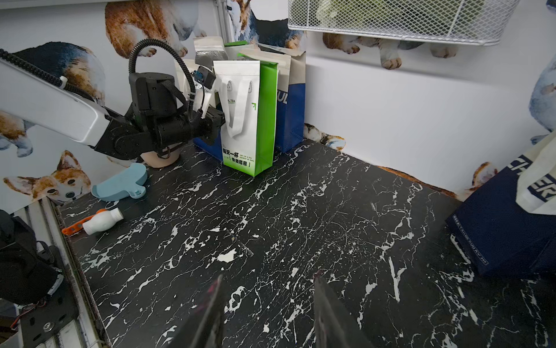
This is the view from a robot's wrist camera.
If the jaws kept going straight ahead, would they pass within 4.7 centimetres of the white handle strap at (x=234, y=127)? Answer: No.
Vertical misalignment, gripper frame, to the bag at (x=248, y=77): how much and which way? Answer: Up: 7.8 centimetres.
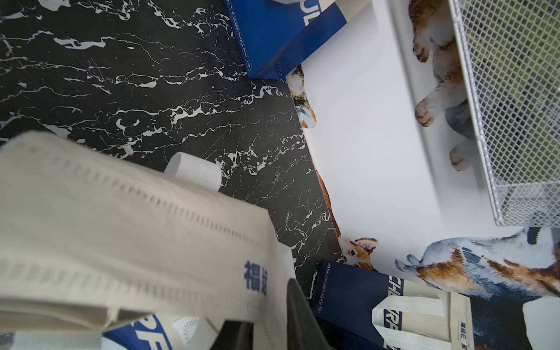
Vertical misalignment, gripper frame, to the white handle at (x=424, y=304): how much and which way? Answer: Down: 24.9 centimetres.
